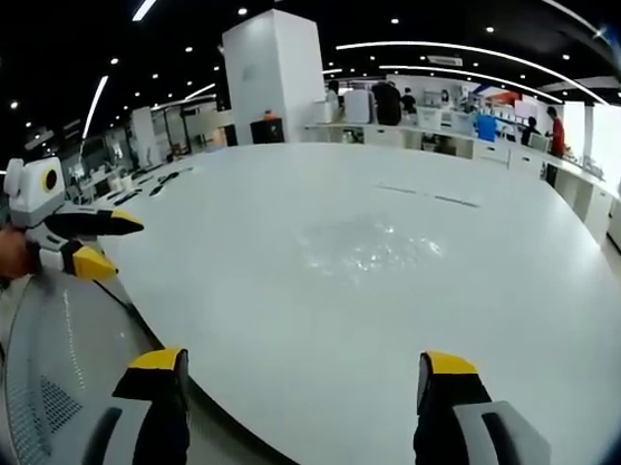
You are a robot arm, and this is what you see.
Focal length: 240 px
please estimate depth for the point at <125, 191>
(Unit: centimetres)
I'd say 101.5 centimetres.
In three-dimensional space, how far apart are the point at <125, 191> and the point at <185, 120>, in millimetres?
I get 5691 millimetres.
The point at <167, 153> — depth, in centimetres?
The depth is 533.2 centimetres.
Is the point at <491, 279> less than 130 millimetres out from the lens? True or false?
false
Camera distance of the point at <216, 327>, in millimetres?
245 millimetres from the camera.
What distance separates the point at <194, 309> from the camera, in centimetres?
Estimated at 26.9 centimetres.
